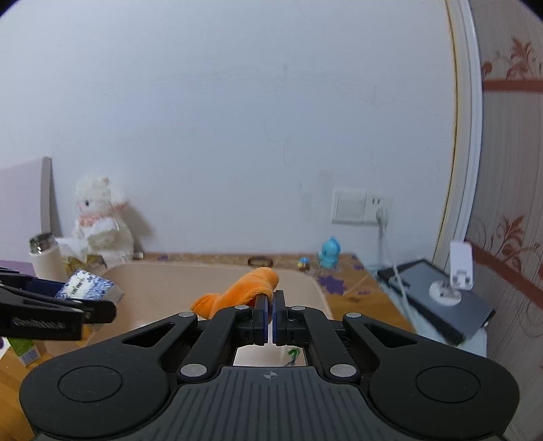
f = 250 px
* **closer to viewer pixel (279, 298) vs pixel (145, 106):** Pixel (279, 298).
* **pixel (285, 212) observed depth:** 25 inches.
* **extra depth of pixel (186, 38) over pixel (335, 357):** 15 inches.
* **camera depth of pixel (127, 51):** 17 inches.
